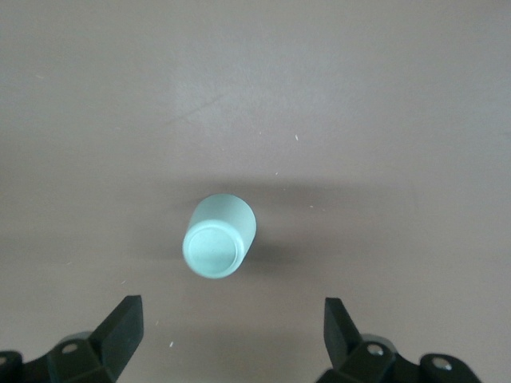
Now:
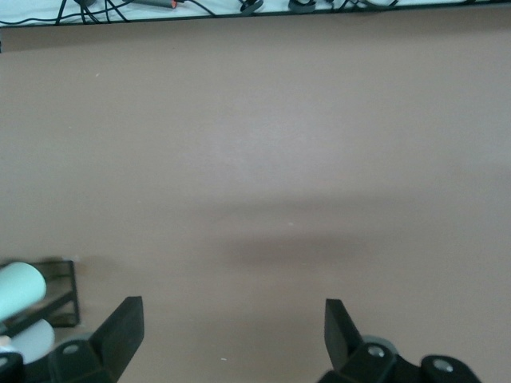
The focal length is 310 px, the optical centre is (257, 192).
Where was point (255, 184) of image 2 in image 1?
[242, 63]
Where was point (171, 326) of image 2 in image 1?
[90, 289]
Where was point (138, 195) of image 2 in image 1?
[38, 65]
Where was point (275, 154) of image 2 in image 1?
[283, 11]
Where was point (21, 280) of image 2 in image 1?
out of view
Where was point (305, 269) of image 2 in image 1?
[311, 215]
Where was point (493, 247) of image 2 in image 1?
out of view
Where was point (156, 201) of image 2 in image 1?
[71, 78]
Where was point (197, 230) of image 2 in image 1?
[139, 135]
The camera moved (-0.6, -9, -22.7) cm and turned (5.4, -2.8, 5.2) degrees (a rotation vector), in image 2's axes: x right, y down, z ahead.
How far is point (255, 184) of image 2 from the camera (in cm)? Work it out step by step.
Match in image 1: (242, 63)
Lens distortion: small
With the camera's turn undone = (242, 63) rotated by (-5.4, 2.8, -5.2) degrees = (247, 97)
Parallax in y = 97 − 184 = -87 px
Pixels from centre = 97 − 192 = -95 px
Depth = (focal length × move down − pixels from centre × move ahead) / parallax = (310 × (-9) − (-95) × (-22.7)) / (-87) = (-2790 − 2156.5) / (-87) = -4946.5 / (-87) = 56.9 cm
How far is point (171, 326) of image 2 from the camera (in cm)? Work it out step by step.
Match in image 1: (90, 289)
Lens distortion: small
With the camera's turn undone = (90, 289) rotated by (-5.4, 2.8, -5.2) degrees = (114, 334)
Parallax in x = 114 − 171 = -57 px
Pixels from centre = 114 − 257 = -143 px
Depth = (focal length × move right − pixels from centre × move ahead) / parallax = (310 × (-0.6) − (-143) × (-22.7)) / (-57) = (-186 − 3246.1) / (-57) = -3432.1 / (-57) = 60.2 cm
